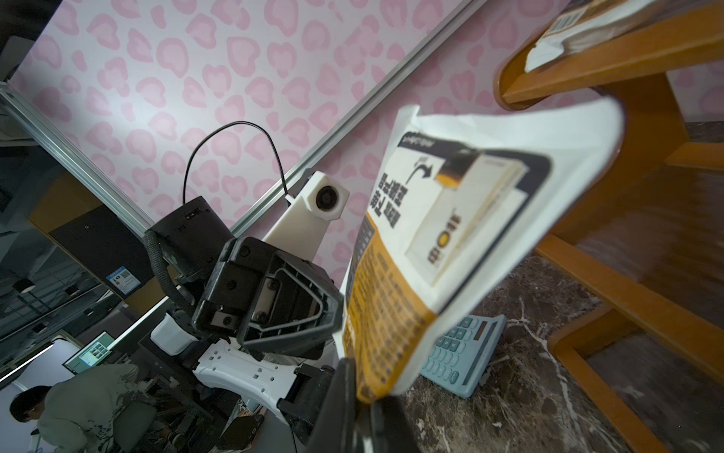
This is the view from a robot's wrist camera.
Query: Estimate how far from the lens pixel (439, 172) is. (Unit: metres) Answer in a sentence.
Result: Relative to the camera, pixel (439, 172) sits at a depth of 0.070m.
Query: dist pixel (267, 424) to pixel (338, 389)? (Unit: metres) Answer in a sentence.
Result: The estimated distance from pixel (338, 389) to pixel (267, 424) is 0.735m.
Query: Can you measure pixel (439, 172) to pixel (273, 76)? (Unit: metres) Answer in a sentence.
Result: The distance of pixel (439, 172) from pixel (273, 76) is about 0.597m.
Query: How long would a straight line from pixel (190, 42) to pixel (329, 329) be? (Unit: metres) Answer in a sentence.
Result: The 3D distance between pixel (190, 42) and pixel (329, 329) comes to 0.666m.
